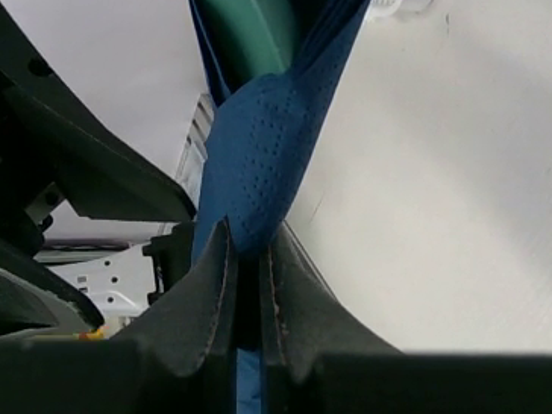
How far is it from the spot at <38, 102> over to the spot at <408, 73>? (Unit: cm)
Estimated: 35.5 centimeters.
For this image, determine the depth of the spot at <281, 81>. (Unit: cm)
Close to 10.4 centimeters.
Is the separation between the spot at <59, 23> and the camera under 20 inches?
No
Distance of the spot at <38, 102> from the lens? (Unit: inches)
It's about 8.0 inches away.
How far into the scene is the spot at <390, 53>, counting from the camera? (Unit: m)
Roughly 0.509 meters from the viewpoint.
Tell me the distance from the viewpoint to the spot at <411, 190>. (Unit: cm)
Depth: 48.9 centimeters.
